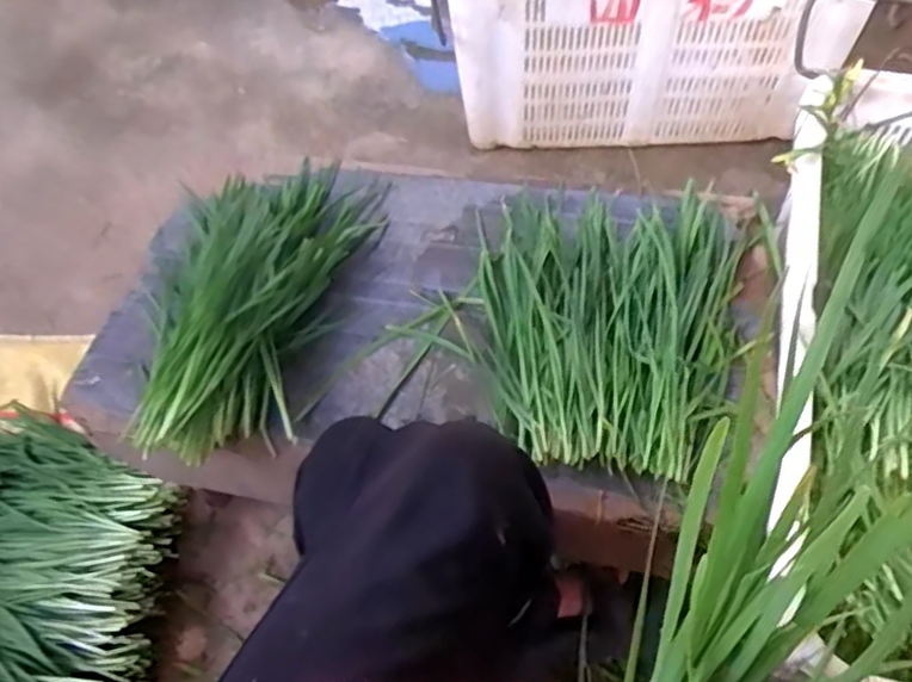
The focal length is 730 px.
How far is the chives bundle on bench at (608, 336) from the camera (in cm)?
76.1
